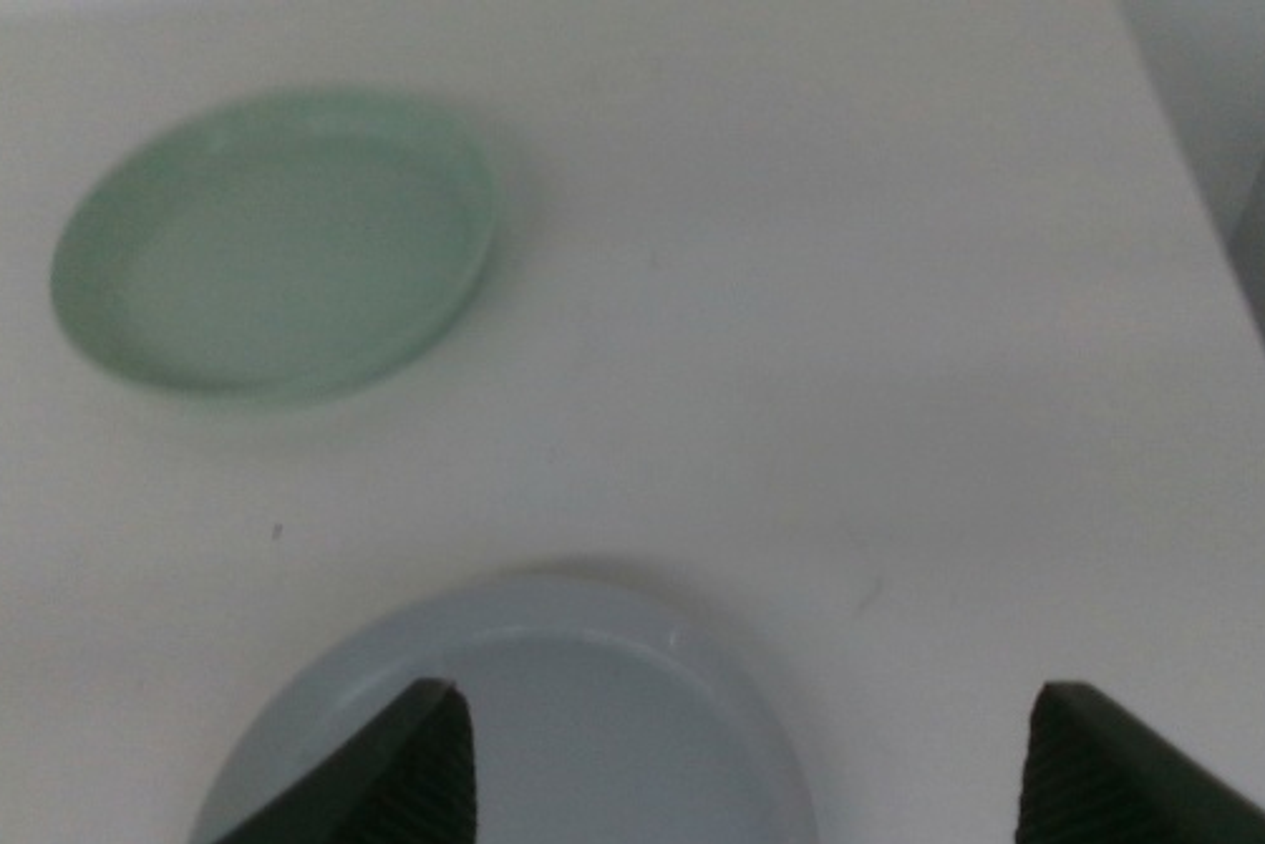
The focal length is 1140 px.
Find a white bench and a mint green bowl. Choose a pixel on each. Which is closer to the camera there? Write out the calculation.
White bench: pixel (890, 331), depth ≈ 45.8 cm
Mint green bowl: pixel (275, 243), depth ≈ 50.9 cm
Comparison: 45.8 < 50.9
Closer: white bench
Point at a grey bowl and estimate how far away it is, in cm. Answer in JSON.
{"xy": [525, 741], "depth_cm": 36.9}
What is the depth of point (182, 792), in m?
0.373
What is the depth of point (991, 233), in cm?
48.1
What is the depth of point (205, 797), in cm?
37.1
